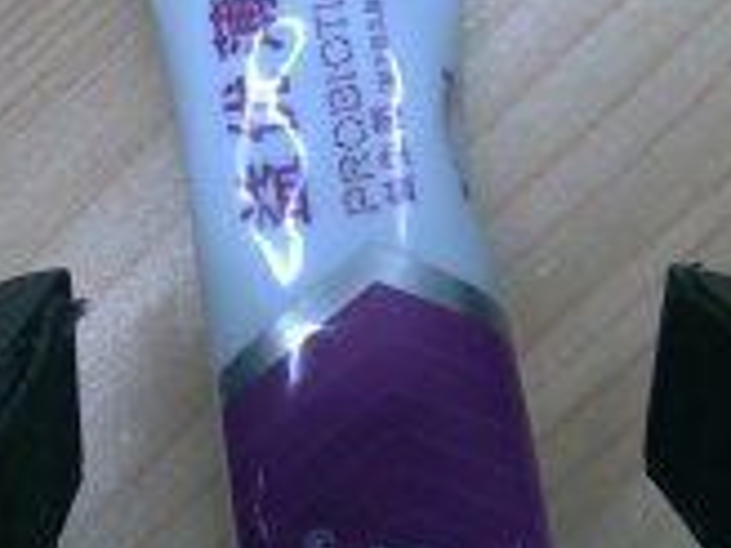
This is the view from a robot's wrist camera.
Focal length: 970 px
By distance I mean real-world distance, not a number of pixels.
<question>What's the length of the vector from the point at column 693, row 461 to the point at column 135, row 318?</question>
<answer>Measured in 3D, the distance from the point at column 693, row 461 to the point at column 135, row 318 is 71 millimetres.</answer>
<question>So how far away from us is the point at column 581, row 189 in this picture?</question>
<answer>The point at column 581, row 189 appears at a camera distance of 132 millimetres.</answer>
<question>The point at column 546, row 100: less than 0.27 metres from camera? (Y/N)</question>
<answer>Y</answer>
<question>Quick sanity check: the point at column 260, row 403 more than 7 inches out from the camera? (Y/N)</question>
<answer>N</answer>
